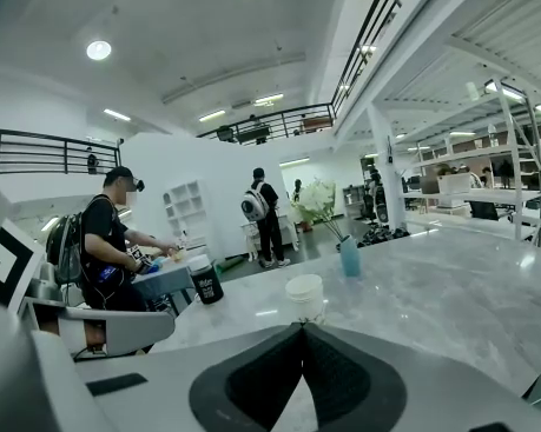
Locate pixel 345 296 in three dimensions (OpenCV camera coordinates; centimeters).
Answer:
(18.6, 20.1, 39.1)

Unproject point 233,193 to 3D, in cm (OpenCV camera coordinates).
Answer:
(-76.1, -46.7, 375.6)

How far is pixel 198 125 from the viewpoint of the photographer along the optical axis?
17.804ft

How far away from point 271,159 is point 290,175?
5.375ft

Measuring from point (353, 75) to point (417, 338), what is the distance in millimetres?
4624

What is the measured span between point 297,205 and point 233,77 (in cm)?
624.0

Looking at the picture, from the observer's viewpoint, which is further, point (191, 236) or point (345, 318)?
point (191, 236)

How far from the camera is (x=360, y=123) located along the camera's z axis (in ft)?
11.218

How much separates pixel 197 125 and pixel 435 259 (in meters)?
6.535

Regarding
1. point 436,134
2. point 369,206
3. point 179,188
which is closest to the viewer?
point 436,134

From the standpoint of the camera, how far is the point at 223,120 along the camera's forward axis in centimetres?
542.9

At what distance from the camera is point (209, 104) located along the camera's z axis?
5.217m

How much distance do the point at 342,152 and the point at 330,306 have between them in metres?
5.667

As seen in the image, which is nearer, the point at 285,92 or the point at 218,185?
the point at 218,185

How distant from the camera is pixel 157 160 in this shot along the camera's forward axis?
377.4 centimetres

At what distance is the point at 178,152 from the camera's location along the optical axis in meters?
3.761

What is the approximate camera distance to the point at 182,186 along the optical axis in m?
3.726

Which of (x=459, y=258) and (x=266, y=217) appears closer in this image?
(x=459, y=258)

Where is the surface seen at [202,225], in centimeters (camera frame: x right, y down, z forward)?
(-144.8, 18.1, 374.8)

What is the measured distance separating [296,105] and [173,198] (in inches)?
174.17

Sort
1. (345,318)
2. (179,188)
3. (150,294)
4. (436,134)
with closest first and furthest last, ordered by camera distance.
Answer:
(345,318)
(150,294)
(436,134)
(179,188)

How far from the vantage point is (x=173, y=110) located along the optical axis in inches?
204.74

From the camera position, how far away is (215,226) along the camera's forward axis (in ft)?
12.328
